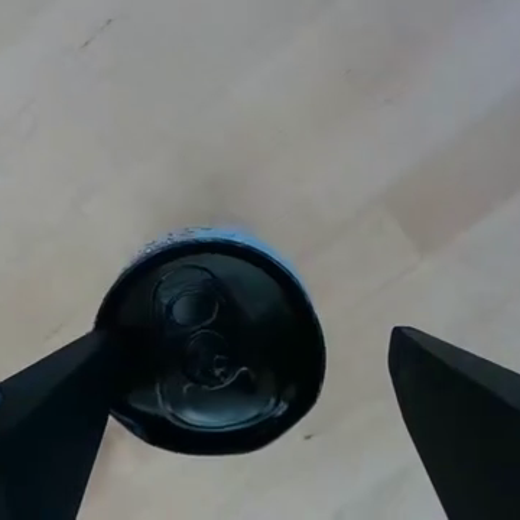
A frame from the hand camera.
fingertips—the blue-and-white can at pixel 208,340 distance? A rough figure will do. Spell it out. Nine millimetres.
